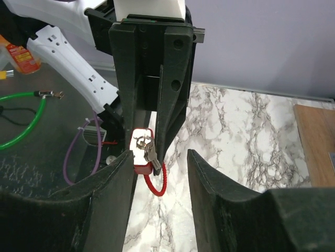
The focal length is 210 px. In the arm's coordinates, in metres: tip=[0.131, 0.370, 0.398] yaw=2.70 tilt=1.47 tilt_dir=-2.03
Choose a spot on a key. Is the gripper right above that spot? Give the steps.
Key: pixel (150, 153)
Going straight down, the gripper lands at: (158, 171)
Gap right in the picture ~ -0.008 m
Gap up in the picture ~ 0.008 m
Picture right, in the arm's axes = (cos(yaw), sin(yaw)) = (cos(2.70), sin(2.70)) = (-0.904, 0.427)
Picture up, in the arm's axes = (-sin(yaw), cos(yaw)) = (-0.427, -0.904)
Move = gap right * picture right + gap up * picture up = -0.008 * (-0.904, 0.427) + 0.008 * (-0.427, -0.904) = (0.004, -0.011) m
Goal = tip + move = (0.131, 0.370) + (0.004, -0.011) = (0.135, 0.359) m
Distance to move = sqrt(0.004**2 + (-0.011)**2) = 0.012 m
Lined up (within 0.02 m)? 0.012 < 0.02, so yes
